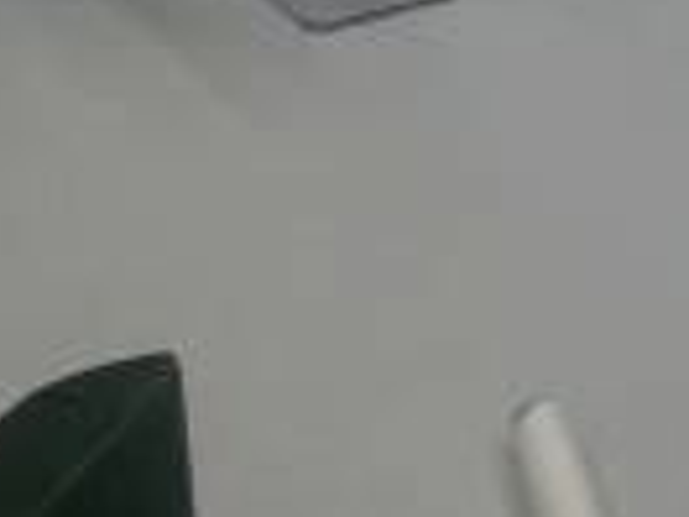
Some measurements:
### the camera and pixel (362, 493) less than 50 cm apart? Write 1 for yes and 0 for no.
1

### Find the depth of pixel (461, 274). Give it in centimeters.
28.0

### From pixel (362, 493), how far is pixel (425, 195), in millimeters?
105

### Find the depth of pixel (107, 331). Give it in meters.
0.267

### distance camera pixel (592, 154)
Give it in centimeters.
32.1

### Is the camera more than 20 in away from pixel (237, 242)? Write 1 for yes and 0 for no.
0

